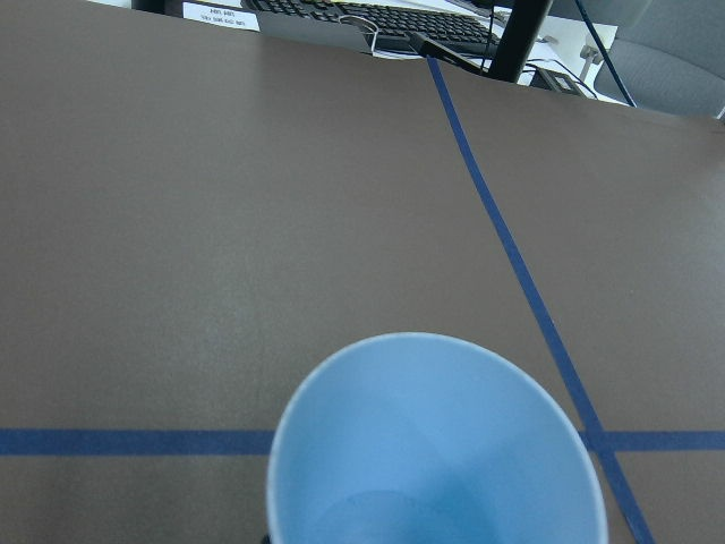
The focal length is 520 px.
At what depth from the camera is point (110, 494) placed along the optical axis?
0.591 feet

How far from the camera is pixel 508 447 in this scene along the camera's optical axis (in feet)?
0.49

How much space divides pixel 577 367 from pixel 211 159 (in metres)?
0.25

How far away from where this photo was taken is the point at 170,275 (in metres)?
0.25

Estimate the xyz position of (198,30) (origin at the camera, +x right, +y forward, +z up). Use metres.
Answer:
(-0.143, 0.455, 0.209)

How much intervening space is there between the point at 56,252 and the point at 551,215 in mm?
313

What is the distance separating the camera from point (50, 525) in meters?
0.17

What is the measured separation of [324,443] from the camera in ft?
0.49

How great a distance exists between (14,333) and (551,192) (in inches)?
14.08

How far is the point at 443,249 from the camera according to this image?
321mm

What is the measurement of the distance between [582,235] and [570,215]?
2.1cm

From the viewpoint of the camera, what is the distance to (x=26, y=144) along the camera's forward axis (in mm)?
296

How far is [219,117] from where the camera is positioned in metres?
0.36

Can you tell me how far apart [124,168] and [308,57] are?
23.3cm

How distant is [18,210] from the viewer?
26.0 centimetres

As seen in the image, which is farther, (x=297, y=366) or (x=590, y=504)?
(x=297, y=366)

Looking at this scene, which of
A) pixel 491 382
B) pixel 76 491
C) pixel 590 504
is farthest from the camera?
pixel 76 491

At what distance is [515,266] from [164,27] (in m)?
0.35

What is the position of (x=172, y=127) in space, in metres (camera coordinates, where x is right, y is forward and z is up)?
(-0.124, 0.341, 0.093)

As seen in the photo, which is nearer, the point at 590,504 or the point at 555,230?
the point at 590,504

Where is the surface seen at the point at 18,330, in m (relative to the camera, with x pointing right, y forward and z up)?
(-0.142, 0.215, -0.025)

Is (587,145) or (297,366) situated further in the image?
(587,145)

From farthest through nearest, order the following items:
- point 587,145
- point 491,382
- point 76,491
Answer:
point 587,145
point 76,491
point 491,382
